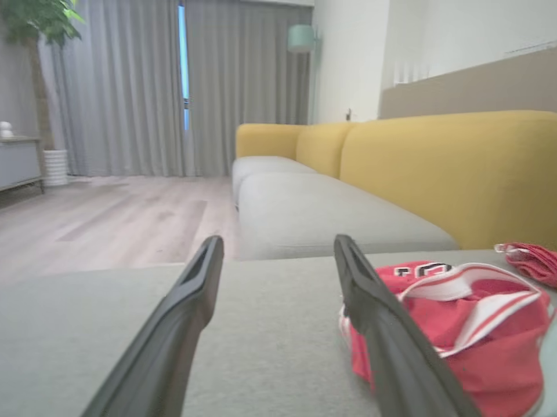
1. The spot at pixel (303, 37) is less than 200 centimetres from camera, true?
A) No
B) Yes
A) No
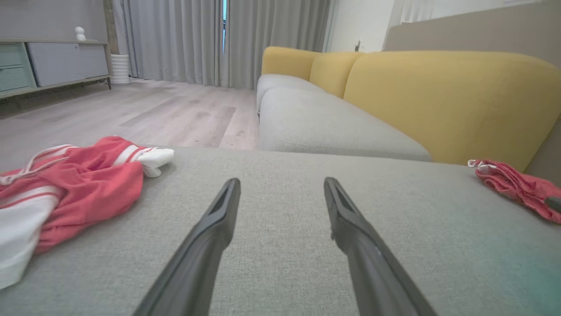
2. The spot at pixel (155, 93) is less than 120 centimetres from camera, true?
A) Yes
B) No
B) No
